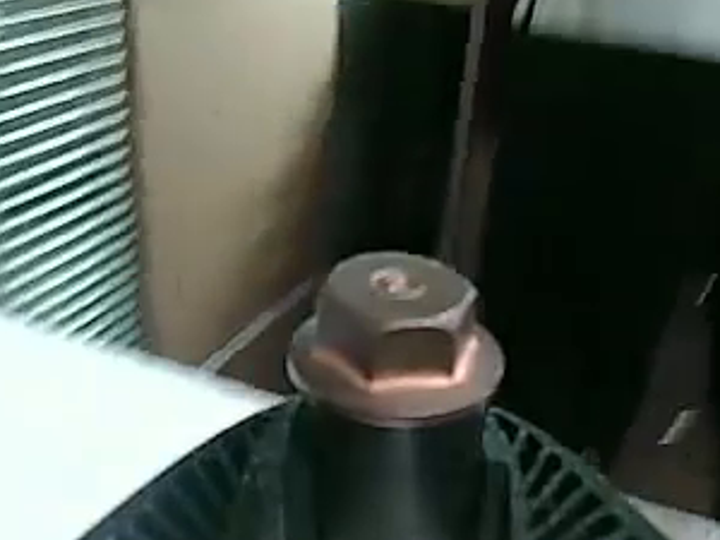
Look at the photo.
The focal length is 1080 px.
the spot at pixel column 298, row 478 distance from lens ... 133 mm
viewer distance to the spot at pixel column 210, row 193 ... 1315 mm
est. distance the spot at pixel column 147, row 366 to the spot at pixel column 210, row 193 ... 804 mm
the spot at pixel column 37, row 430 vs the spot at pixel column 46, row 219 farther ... The spot at pixel column 46, row 219
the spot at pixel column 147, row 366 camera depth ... 527 mm
